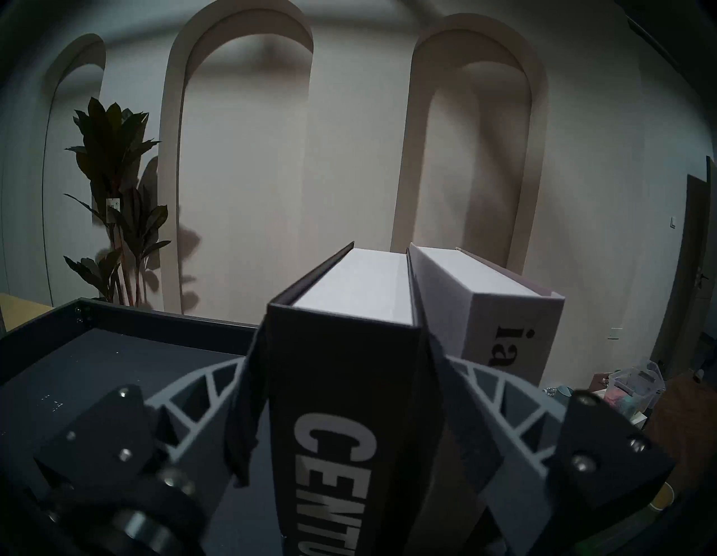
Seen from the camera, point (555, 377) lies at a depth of 167.9 cm.
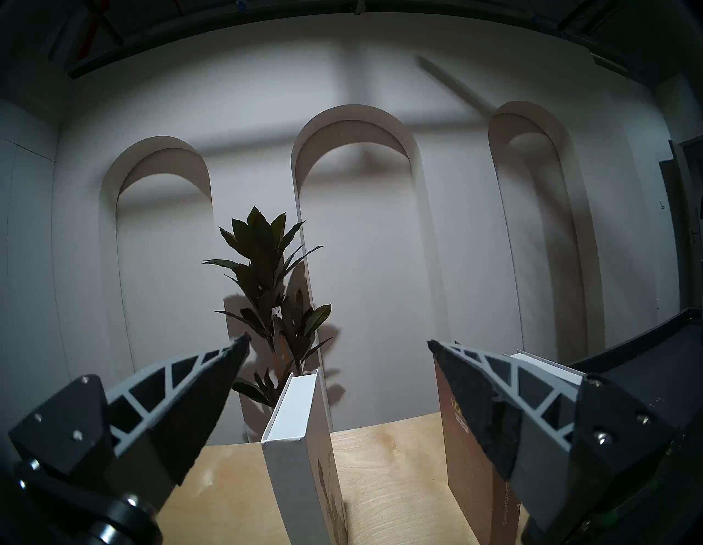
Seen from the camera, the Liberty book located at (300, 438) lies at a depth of 21.9 cm.
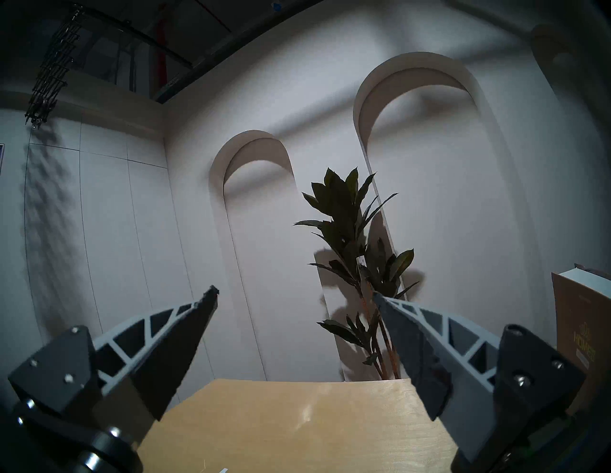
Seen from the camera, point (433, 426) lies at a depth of 35.2 cm.
